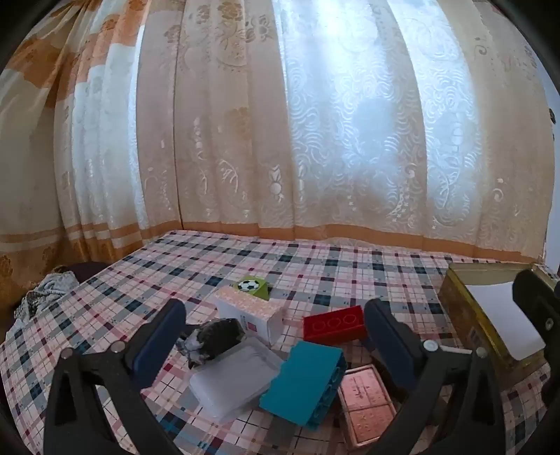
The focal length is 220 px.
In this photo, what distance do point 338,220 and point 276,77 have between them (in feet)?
1.052

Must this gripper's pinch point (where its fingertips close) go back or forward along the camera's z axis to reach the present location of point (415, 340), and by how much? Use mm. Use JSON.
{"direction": "back", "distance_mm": 68}

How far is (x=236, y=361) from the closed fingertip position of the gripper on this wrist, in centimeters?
8.6

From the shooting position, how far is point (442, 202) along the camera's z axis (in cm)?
32.6

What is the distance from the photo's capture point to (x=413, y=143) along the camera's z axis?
0.295 meters

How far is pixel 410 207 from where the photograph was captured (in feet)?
1.167

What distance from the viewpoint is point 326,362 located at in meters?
0.131

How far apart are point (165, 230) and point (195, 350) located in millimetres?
498

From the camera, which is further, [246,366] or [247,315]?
[247,315]

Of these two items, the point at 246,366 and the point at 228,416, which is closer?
the point at 228,416

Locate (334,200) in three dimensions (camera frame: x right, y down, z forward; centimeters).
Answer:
(12.4, -8.2, 42.5)

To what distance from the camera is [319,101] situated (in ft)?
1.099

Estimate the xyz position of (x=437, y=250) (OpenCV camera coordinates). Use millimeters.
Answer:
(354, 24, 365)

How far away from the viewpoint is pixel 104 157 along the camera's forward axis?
47.8cm

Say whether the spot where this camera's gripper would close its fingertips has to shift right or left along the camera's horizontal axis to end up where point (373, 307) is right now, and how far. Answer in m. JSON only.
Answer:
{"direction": "right", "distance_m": 0.049}

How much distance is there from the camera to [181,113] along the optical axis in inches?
16.40

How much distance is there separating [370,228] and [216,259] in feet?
1.042

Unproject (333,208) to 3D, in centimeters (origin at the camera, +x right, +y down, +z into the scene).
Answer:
(12.5, -6.5, 43.4)

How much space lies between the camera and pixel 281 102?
13.41 inches

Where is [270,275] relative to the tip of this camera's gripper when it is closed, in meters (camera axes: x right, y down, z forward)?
(-0.006, 0.023, 0.206)

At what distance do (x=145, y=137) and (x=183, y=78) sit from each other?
0.182 metres

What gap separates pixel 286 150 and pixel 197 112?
9.27 inches

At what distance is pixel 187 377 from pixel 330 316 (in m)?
0.159

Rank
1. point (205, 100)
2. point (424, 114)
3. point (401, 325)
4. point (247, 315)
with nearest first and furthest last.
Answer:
point (401, 325)
point (247, 315)
point (424, 114)
point (205, 100)

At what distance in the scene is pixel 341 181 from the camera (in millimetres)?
408

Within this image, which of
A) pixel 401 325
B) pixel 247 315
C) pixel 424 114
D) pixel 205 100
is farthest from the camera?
pixel 205 100
